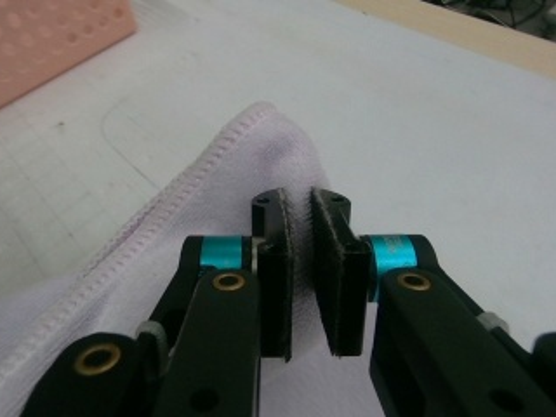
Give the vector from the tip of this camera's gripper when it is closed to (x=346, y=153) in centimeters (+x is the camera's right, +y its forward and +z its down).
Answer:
(3.9, 12.2, -4.0)

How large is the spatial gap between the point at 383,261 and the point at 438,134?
0.18 meters

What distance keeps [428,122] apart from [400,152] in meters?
0.03

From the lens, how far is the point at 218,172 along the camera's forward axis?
0.10 m

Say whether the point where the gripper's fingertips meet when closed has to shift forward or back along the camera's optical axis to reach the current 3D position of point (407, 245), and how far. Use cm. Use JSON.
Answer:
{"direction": "back", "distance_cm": 3.0}

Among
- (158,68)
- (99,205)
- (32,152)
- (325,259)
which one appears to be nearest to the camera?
(325,259)

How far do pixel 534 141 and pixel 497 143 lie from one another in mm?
20

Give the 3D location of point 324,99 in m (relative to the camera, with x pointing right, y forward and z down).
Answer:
(0.031, 0.264, -0.075)

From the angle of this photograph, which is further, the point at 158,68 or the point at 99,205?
the point at 158,68

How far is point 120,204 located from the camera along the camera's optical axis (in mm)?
226

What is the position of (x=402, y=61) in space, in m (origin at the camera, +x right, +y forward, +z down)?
(0.090, 0.280, -0.107)

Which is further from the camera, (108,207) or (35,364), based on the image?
(108,207)

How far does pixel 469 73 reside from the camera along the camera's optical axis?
0.27m

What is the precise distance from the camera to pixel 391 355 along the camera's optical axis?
70 mm

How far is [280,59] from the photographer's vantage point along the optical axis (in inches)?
11.64

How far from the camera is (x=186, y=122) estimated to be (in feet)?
0.86

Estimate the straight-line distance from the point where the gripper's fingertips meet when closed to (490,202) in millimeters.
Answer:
145

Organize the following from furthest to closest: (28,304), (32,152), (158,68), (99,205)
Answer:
(158,68)
(32,152)
(99,205)
(28,304)

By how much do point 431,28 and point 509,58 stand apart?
6.4 cm

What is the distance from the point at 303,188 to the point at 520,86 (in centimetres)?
22.6

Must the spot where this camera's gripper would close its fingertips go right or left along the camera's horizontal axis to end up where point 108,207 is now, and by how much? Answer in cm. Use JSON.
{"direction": "left", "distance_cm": 10.7}

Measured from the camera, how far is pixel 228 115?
0.26m

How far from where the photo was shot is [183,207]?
0.343 ft

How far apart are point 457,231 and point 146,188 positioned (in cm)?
17.8

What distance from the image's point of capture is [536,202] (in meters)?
0.20

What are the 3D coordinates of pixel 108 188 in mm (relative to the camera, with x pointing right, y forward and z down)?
(-108, 234, -13)

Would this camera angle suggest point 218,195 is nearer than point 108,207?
Yes
